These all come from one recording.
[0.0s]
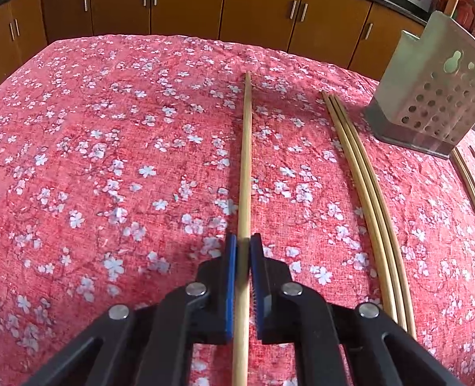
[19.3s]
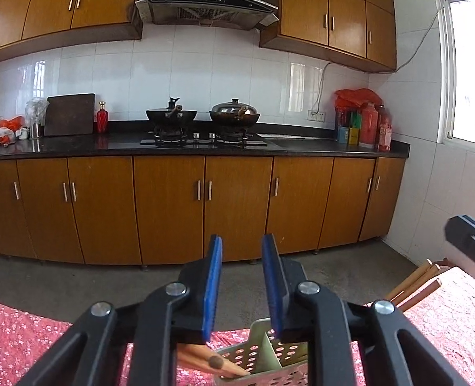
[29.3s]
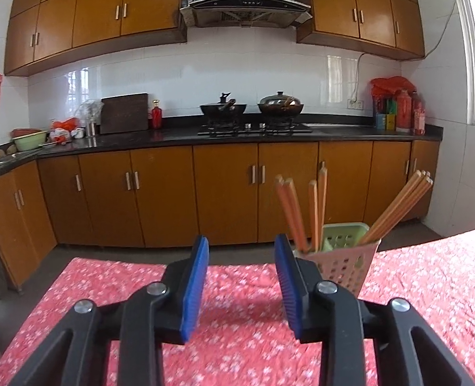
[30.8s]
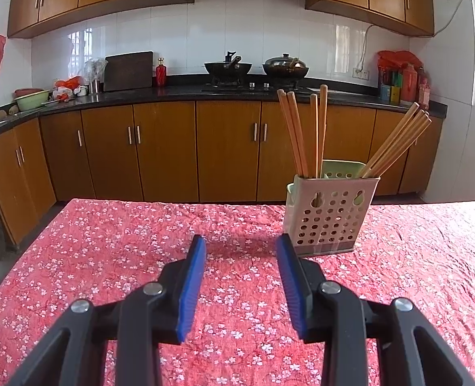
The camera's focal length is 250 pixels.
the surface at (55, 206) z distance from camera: 152 cm.
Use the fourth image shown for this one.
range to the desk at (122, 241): 40 cm.
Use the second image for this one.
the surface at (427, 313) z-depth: 38 cm.
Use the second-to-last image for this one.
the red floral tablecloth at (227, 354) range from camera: 30 cm.
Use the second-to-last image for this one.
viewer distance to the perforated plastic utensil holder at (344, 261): 33 cm.
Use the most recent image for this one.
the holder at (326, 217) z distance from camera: 35 cm.
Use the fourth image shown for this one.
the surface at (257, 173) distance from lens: 158 cm.
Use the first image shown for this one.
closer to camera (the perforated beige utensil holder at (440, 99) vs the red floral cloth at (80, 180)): The red floral cloth.
